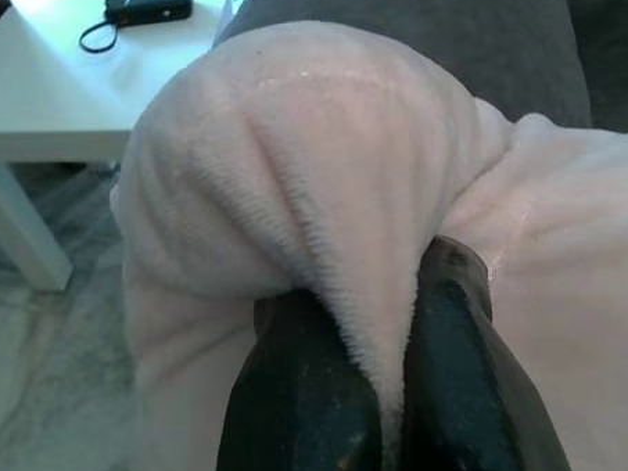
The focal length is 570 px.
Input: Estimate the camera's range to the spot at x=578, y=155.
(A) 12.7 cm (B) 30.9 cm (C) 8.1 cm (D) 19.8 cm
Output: (A)
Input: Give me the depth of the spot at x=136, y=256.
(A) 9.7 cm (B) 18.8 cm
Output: (A)
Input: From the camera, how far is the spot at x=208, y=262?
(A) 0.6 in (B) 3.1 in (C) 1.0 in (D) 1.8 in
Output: (B)
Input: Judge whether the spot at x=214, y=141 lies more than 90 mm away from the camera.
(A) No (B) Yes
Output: (A)
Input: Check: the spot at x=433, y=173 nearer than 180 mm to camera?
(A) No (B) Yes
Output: (B)
